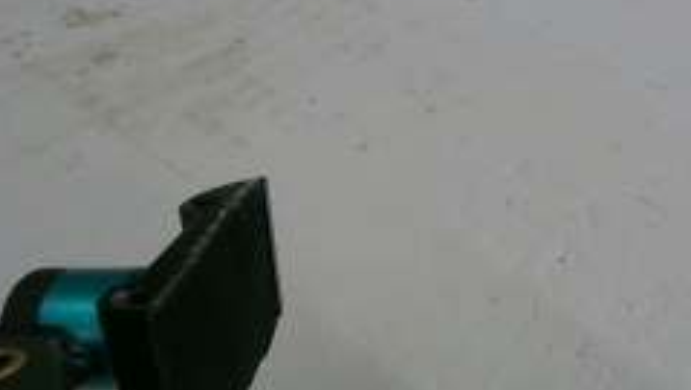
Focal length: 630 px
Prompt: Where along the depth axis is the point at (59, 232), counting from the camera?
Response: The depth is 0.200m.

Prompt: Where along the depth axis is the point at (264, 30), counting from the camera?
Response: The depth is 0.276m.

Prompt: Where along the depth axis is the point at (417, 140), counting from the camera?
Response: The depth is 0.227m.

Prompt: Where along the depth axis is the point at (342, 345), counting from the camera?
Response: The depth is 0.169m.

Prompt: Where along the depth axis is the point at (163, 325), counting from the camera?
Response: The depth is 0.077m.

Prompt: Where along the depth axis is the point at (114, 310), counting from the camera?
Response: The depth is 0.075m.

